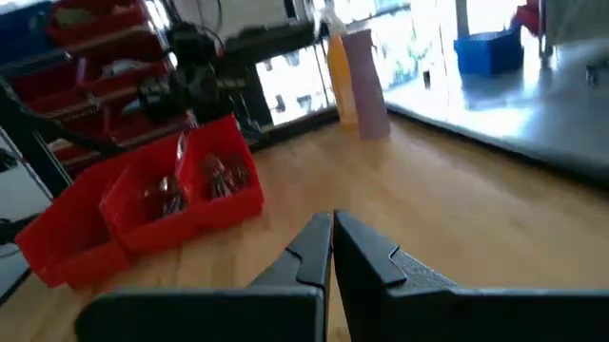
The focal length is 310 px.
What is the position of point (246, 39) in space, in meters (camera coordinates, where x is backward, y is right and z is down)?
(-1.010, -0.187, -0.437)

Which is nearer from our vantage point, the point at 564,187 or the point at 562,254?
the point at 562,254

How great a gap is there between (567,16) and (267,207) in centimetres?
366.9

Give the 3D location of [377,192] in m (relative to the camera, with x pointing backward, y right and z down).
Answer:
(-0.418, 0.099, 0.027)

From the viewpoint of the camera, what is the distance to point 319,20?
0.616m

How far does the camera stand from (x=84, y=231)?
500mm

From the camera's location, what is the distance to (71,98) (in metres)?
2.067

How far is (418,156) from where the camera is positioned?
1.564 feet

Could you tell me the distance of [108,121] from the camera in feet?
6.998

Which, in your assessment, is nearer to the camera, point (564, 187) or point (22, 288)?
point (564, 187)

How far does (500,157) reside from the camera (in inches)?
16.27

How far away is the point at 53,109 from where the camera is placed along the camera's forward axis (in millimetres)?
2064

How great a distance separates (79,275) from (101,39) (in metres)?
2.154

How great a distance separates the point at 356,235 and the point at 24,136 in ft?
2.504

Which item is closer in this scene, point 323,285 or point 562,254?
point 323,285

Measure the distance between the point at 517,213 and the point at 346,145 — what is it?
1.073 ft

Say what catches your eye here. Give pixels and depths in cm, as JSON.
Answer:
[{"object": "silverware", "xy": [224, 173], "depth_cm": 59.9}, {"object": "tray", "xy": [143, 233], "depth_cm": 42.8}]

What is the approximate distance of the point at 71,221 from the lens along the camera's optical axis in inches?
19.06
